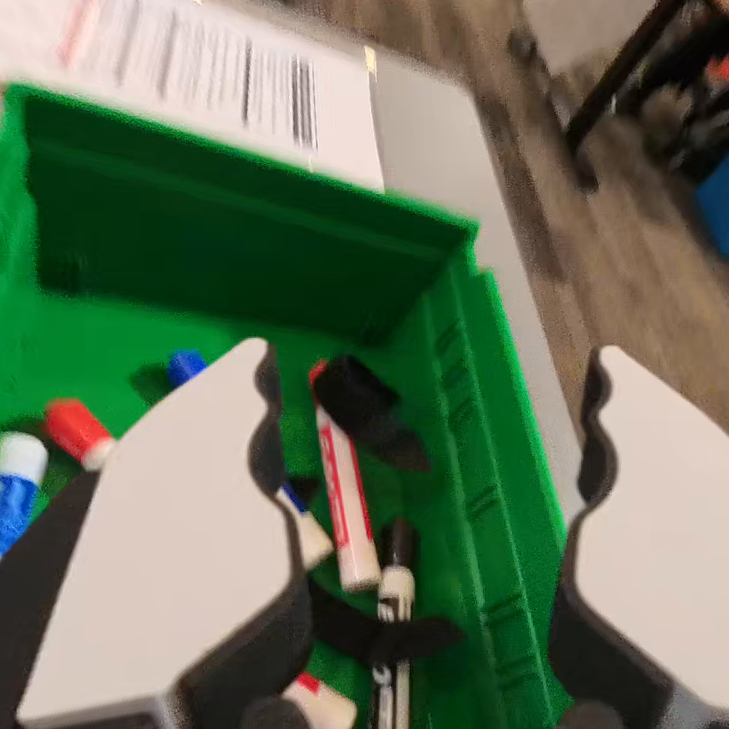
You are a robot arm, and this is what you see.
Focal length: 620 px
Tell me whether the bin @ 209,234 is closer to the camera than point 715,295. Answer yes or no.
Yes

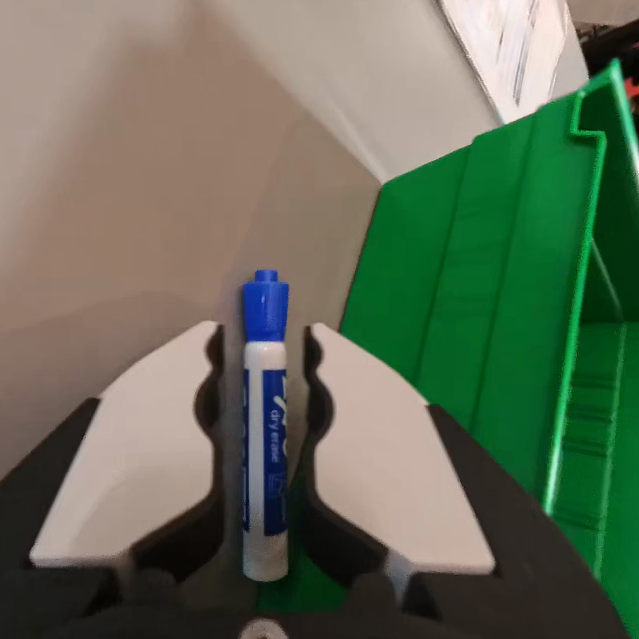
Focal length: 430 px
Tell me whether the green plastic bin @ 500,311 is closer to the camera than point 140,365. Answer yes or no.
No

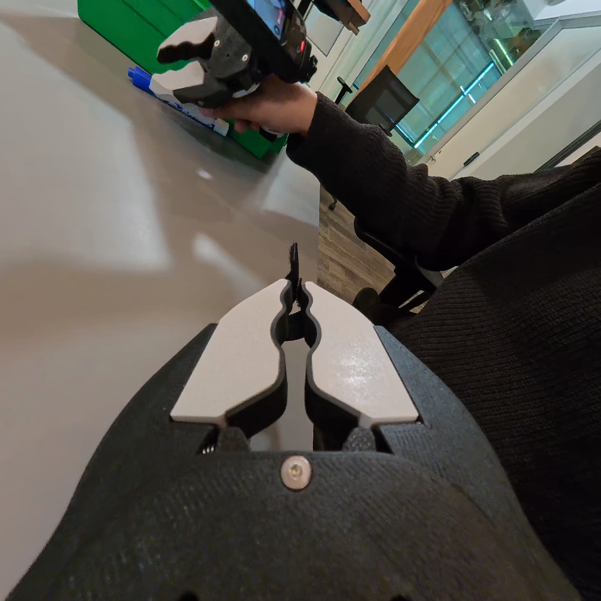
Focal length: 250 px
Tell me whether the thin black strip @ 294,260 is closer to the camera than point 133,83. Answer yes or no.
Yes

